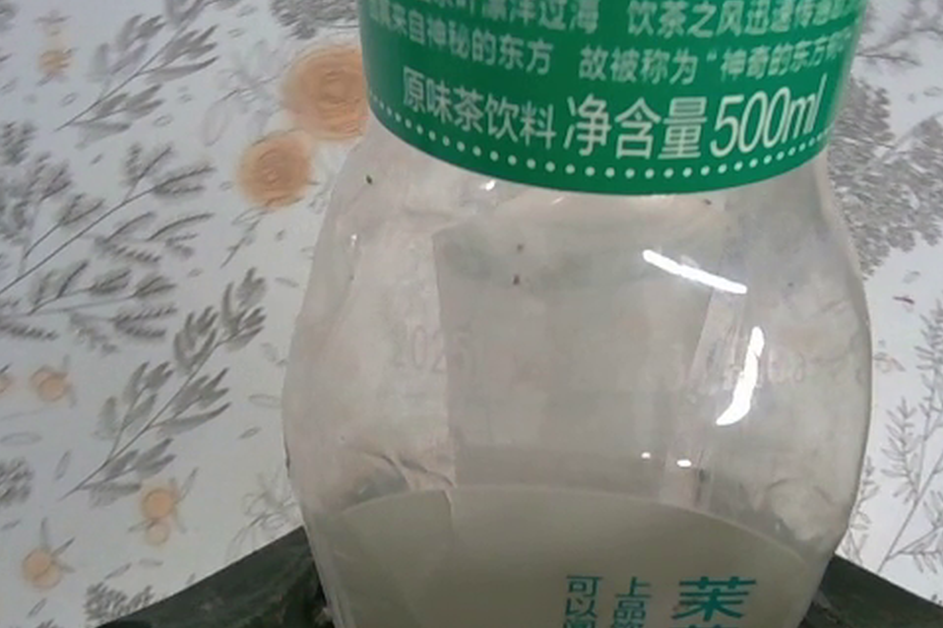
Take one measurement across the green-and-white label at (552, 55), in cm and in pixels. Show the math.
Physical size ≈ 3.8 cm
Endpoints: (365, 55), (851, 55)
Apparent size = 851 − 365 = 486 px
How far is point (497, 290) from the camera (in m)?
0.066
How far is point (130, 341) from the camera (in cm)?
30.0
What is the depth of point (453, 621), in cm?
7.5
